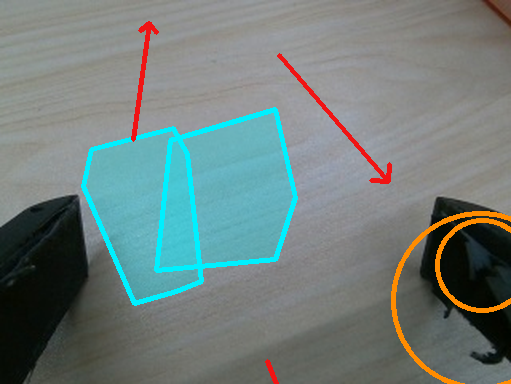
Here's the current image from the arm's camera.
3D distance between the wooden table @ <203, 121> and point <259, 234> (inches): 2.1
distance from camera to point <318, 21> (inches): 7.0
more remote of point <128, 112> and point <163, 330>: point <128, 112>
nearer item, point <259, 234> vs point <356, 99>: point <259, 234>
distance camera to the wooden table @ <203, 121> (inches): 5.7
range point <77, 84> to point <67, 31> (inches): 1.4
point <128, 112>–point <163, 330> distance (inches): 3.5
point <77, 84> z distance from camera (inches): 5.8
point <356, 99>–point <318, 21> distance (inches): 2.0
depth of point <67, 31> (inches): 6.3
